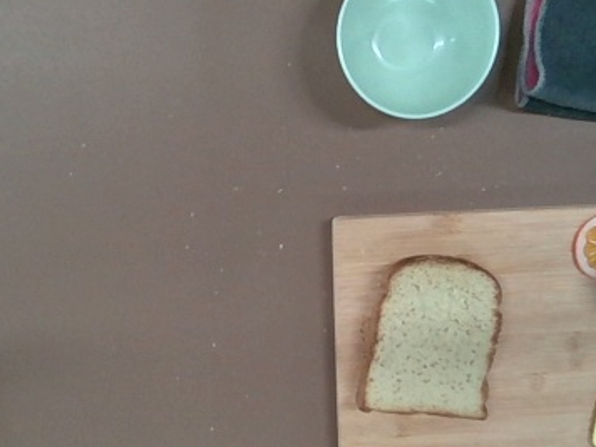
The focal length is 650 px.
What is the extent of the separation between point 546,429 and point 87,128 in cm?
48.4

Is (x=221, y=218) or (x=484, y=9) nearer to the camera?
(x=484, y=9)

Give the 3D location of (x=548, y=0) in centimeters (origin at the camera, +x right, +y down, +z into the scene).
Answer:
(19.3, -17.1, 51.0)

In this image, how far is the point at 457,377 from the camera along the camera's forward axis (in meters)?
0.556

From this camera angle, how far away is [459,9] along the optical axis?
49.9 centimetres

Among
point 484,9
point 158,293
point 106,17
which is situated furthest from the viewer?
point 158,293

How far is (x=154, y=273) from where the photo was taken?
561 mm

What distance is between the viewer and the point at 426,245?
0.551 meters

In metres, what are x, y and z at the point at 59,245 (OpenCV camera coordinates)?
(-0.206, 0.019, 0.554)

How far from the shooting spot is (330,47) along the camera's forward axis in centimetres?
53.2

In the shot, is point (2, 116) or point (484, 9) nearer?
point (484, 9)

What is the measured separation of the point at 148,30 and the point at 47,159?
0.447ft

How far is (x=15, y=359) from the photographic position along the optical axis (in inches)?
22.50

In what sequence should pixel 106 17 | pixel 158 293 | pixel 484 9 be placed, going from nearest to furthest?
pixel 484 9 → pixel 106 17 → pixel 158 293

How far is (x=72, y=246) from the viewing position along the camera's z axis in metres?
0.554

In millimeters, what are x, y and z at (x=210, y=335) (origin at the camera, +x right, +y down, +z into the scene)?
(-79, 100, 572)

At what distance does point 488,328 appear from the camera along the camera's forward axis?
546 mm

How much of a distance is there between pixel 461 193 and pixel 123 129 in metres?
0.289

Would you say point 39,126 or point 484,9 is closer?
point 484,9

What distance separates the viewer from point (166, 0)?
52.1 centimetres

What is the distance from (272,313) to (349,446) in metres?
0.141

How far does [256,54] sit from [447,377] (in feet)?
1.038

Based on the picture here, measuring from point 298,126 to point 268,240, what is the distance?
0.100 meters
